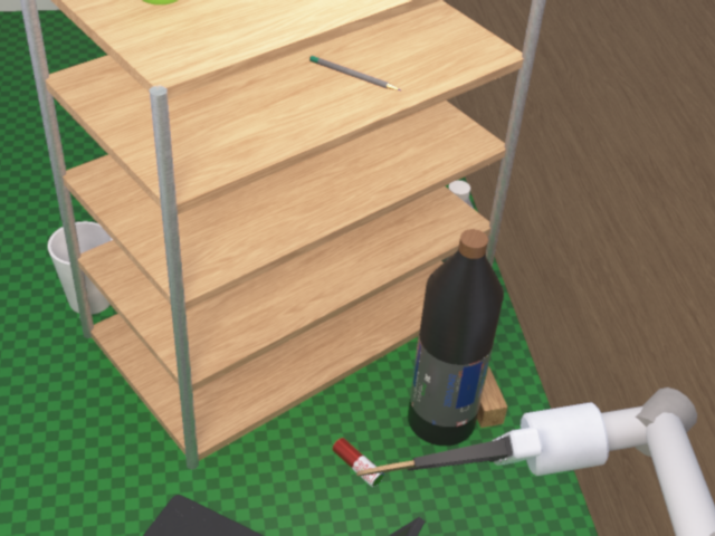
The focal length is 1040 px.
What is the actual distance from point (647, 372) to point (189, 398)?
1.444 m

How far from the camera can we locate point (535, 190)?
2.771m

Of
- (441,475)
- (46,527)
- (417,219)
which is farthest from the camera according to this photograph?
(417,219)

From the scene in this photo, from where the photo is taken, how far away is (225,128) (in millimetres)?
1062

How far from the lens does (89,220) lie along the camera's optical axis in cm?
155.2

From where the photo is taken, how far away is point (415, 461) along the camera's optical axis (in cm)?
105.0

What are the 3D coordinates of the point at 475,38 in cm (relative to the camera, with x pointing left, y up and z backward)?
(-13.9, 27.0, -121.7)

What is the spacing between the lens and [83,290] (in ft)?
4.347

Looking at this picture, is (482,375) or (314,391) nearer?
(482,375)

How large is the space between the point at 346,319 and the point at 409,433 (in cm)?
19.8

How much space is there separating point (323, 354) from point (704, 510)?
0.594m

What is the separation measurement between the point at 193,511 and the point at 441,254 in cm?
44.3

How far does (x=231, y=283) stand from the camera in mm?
1093

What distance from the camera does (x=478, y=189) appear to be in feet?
9.056

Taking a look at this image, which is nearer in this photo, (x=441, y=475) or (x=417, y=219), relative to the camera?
(x=441, y=475)

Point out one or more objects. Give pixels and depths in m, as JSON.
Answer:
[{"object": "pen", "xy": [352, 73], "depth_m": 1.138}, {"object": "battery", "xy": [356, 460], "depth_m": 1.242}, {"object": "bottle", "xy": [455, 344], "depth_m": 1.158}]

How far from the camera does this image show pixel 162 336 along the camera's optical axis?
1.203 m

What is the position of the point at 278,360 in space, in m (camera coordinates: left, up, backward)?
(0.103, -0.121, -1.360)
